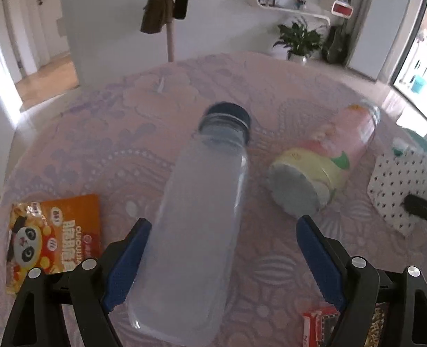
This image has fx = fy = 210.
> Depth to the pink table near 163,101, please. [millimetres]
220 millimetres
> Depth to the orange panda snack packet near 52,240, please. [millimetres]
123 millimetres
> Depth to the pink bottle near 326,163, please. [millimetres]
121 millimetres
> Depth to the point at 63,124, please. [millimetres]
197 millimetres
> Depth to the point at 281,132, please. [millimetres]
203 millimetres
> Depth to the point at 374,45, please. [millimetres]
1621 millimetres
